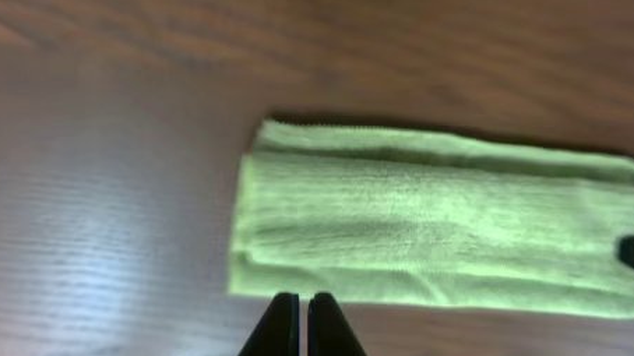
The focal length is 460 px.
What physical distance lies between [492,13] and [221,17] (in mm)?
174

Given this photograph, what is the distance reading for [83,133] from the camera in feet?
0.84

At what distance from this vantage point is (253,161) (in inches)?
11.03

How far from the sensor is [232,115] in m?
0.27

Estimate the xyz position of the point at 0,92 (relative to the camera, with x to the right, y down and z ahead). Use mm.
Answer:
(-176, -47, 242)

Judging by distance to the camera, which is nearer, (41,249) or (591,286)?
(41,249)

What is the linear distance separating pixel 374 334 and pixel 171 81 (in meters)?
0.22

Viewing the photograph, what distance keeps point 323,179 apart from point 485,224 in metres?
0.12

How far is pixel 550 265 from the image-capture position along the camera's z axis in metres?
0.34

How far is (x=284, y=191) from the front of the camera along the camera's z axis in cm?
28.8

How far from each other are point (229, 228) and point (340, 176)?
0.08m

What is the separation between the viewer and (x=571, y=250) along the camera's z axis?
0.34 meters

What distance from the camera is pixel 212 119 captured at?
0.27m

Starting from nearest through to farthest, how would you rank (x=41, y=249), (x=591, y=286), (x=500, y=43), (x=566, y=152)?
(x=41, y=249) → (x=500, y=43) → (x=566, y=152) → (x=591, y=286)

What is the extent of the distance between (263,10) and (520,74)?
0.18 meters

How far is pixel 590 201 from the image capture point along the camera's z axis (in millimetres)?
334

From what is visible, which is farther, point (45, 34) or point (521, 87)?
point (521, 87)

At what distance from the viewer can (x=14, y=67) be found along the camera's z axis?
241 millimetres

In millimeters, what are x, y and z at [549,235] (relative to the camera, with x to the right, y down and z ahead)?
(167, 41, 333)

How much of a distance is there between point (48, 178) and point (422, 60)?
238 millimetres

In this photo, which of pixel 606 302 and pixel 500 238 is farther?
pixel 606 302

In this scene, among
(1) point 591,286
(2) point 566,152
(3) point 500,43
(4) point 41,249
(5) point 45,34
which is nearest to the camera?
(5) point 45,34

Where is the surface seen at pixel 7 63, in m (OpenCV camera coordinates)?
(-0.171, -0.063, 0.240)
